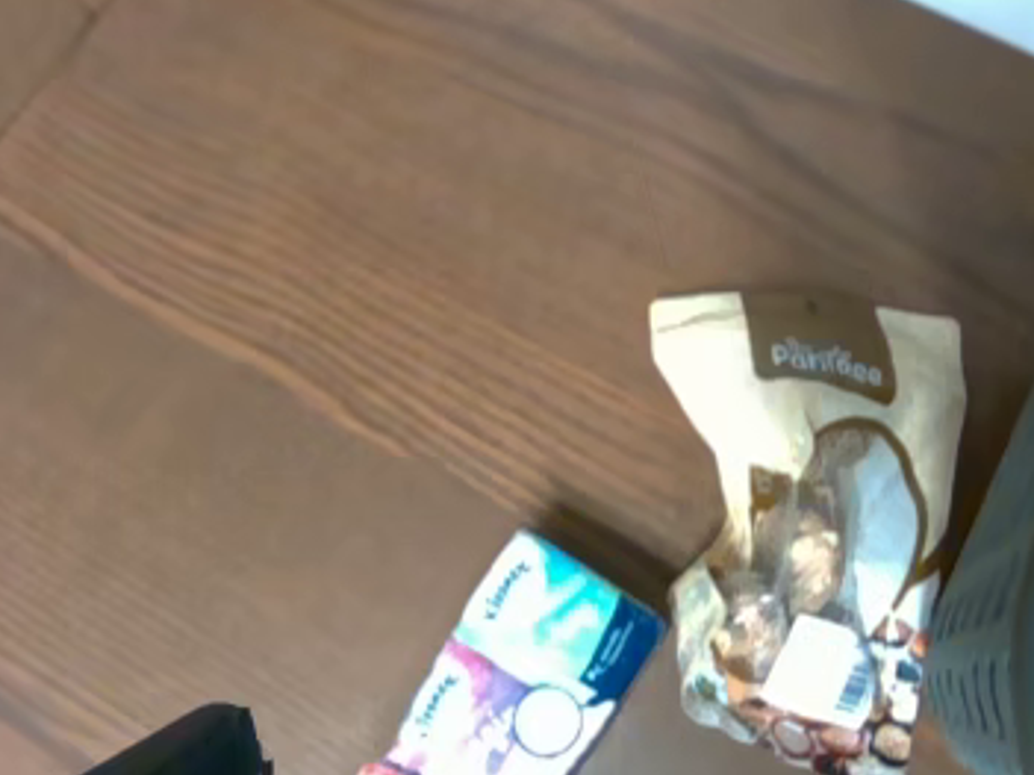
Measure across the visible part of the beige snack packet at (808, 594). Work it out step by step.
Actual size ≈ 21.4 cm
Edge pixels: (808, 296), (808, 767)
Size in the image = 767 - 296 = 471 px
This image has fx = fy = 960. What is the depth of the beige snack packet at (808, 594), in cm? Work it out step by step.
Depth = focal length × actual size / size in the image = 960 × 21.4 / 471 = 43.6 cm
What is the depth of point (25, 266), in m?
0.492
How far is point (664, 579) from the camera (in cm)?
44.6
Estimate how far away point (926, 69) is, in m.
0.520
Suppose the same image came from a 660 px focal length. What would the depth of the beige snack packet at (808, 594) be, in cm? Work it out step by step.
Depth = focal length × actual size / size in the image = 660 × 21.4 / 471 = 30.0 cm
